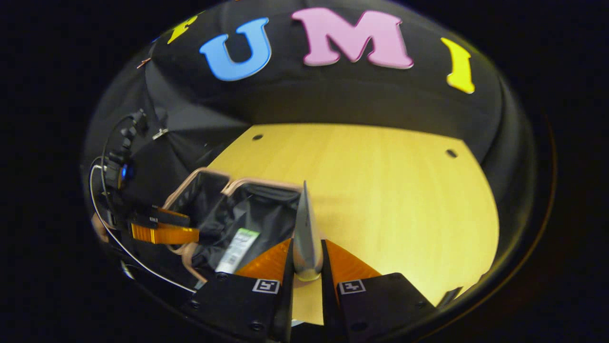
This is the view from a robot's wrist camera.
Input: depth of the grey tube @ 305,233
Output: 10.8 cm
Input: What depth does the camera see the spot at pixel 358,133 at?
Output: 56.5 cm
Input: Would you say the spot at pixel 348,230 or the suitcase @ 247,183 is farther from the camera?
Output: the suitcase @ 247,183
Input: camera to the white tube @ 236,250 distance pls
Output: 27.0 cm
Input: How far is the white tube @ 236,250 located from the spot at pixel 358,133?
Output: 60.6 cm
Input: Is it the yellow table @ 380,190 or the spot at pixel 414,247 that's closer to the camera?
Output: the spot at pixel 414,247
